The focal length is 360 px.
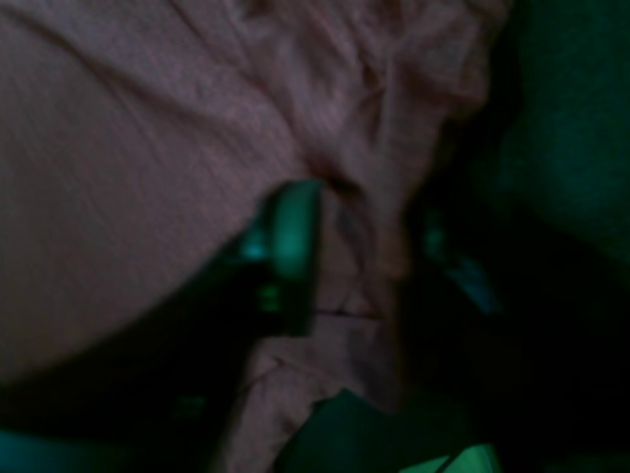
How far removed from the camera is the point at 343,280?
0.130m

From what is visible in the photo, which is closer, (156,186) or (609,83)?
(609,83)

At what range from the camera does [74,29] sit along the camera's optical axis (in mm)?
204

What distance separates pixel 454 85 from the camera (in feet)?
0.299

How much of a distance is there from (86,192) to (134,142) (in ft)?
0.221

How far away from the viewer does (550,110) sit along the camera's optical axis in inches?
3.66

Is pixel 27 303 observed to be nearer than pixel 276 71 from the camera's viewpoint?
No

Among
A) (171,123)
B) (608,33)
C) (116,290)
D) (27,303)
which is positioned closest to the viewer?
(608,33)

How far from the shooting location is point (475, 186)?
0.099 metres

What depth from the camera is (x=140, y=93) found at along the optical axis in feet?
0.611

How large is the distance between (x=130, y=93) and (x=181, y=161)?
0.045 m

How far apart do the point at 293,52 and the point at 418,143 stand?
53 millimetres

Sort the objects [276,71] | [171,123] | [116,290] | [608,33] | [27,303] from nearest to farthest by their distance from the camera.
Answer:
[608,33]
[276,71]
[171,123]
[116,290]
[27,303]

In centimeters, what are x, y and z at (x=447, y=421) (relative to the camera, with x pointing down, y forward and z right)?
(6.5, 12.1, 4.7)

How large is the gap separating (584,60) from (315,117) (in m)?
0.077

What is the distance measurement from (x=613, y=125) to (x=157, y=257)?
0.216 m

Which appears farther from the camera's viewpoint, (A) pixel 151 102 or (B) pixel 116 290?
(B) pixel 116 290

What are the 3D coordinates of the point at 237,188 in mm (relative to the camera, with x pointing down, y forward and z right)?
(-21, 165, -34)

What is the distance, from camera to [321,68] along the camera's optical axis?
114mm

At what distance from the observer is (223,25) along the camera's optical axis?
14.8 centimetres

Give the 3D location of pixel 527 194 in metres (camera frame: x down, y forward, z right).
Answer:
(-0.012, 0.094, 0.059)

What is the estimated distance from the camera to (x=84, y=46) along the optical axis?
0.203 meters
